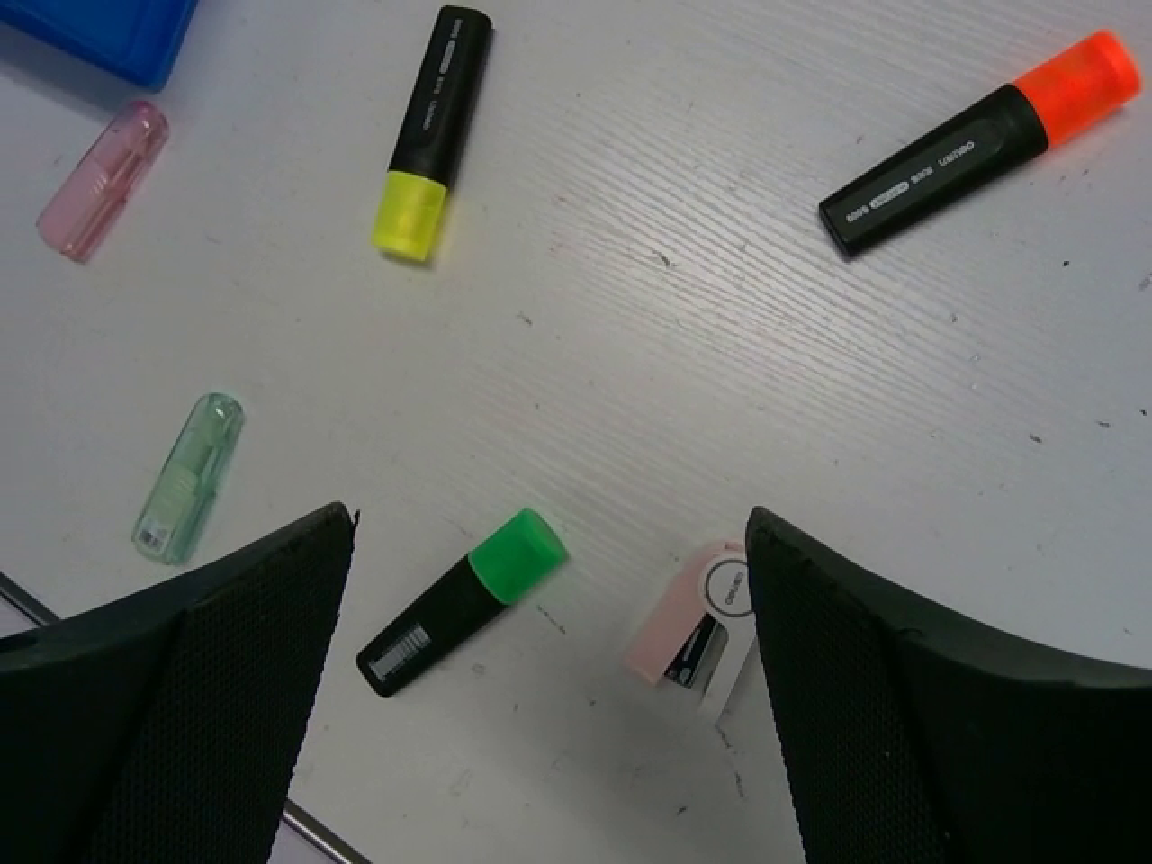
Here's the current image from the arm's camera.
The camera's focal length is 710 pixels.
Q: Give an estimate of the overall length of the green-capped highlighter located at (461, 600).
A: Estimated 10.5 cm.
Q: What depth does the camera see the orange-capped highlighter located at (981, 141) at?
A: About 24.2 cm.
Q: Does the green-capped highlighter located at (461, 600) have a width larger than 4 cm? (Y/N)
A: N
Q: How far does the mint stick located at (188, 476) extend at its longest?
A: That's around 8.6 cm.
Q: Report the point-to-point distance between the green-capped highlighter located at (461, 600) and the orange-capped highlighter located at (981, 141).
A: ~25.7 cm
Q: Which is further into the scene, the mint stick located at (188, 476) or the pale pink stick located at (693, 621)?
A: the mint stick
